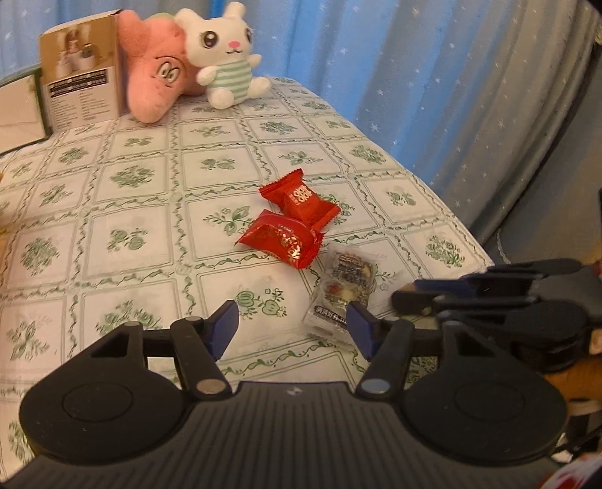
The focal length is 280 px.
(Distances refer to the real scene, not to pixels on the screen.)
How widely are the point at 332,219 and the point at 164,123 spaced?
0.288m

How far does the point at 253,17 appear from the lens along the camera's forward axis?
0.470 m

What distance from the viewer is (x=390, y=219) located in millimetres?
294

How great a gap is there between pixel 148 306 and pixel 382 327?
16.4cm

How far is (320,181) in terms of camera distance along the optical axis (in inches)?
12.42

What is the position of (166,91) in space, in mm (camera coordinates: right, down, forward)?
(-192, -221, 349)

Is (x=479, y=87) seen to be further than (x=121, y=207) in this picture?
Yes

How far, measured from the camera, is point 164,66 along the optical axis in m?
0.347

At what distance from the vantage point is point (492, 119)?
0.733m

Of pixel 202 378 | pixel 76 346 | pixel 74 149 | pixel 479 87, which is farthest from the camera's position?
pixel 479 87

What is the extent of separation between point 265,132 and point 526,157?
1038mm

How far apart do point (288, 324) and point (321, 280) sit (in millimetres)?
40

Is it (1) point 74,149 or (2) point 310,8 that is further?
(2) point 310,8

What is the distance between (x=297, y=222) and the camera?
0.745 ft

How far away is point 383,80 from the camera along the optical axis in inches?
26.03

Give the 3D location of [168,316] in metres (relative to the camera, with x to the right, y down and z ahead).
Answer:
(-0.089, 0.056, 0.181)

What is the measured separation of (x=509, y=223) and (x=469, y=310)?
1.146m

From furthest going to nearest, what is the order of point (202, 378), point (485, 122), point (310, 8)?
1. point (485, 122)
2. point (310, 8)
3. point (202, 378)

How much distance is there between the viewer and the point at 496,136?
2.476 feet

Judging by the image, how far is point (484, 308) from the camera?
0.419 feet

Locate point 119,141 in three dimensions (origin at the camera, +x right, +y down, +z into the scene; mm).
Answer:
(-239, -132, 315)

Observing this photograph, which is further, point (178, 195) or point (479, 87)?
point (479, 87)

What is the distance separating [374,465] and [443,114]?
0.996 meters
